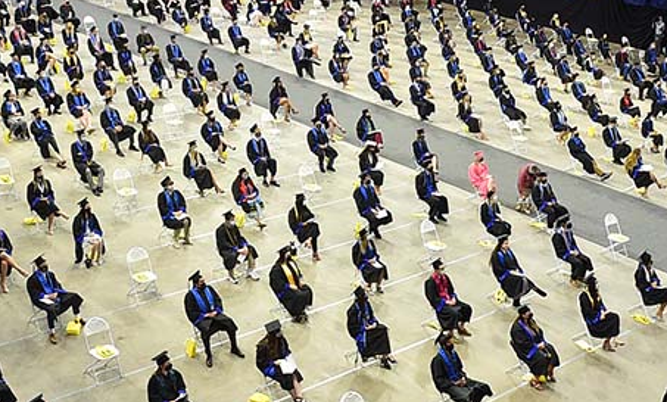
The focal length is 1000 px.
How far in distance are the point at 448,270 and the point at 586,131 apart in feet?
36.5

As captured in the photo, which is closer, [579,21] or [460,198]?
[460,198]

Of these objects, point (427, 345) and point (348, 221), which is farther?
point (348, 221)

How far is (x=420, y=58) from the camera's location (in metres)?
31.9

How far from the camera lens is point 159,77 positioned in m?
27.8

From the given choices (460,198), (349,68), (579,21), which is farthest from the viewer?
(579,21)

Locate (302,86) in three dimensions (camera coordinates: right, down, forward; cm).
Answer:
(-94, -347, 3037)

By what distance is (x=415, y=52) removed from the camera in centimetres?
3208

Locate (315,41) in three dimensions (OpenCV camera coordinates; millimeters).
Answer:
(-638, -5715, 36114)

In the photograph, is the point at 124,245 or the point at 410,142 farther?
the point at 410,142

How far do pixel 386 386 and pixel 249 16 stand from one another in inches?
1041

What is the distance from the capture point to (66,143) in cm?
2389

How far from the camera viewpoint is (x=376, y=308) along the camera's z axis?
55.9 feet

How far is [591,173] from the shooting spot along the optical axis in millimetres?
24338

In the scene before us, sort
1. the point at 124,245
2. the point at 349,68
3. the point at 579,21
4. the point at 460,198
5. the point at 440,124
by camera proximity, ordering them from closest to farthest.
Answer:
the point at 124,245
the point at 460,198
the point at 440,124
the point at 349,68
the point at 579,21

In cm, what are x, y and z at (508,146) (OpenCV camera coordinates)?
(458, -142, 2634)

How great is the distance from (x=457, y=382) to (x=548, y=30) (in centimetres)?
3069

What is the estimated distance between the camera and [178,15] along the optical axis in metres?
35.8

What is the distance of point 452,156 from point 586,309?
982 centimetres

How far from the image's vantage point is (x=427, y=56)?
117ft

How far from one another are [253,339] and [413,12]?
81.2ft

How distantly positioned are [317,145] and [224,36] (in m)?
14.7

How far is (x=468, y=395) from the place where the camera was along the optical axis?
1364cm
